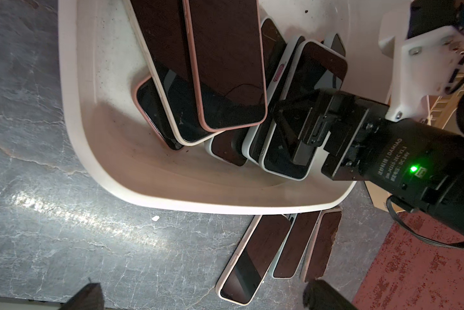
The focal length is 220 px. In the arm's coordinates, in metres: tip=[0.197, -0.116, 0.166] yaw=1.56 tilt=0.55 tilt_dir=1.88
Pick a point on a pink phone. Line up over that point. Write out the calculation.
Pink phone: at (219, 2)
Going straight down, the gripper lands at: (131, 180)
Error right in the image ≈ 0.081 m
Error up in the image ≈ 0.150 m
Image right, in the arm's axes = (cos(yaw), sin(yaw)) = (cos(1.56), sin(1.56)) = (0.011, 1.000)
Image up, in the arm's axes = (-sin(yaw), cos(yaw)) = (-1.000, 0.011)
Move = error right × image right + error up × image up = 0.081 × (0.011, 1.000) + 0.150 × (-1.000, 0.011) = (-0.149, 0.083) m
New position = tip + move = (0.197, -0.116) + (-0.149, 0.083) = (0.048, -0.033) m
Distance to move = √((-0.149)² + 0.083²) = 0.171 m
Lined up before moving (within 0.02 m)? 0.171 ≥ 0.02, so no
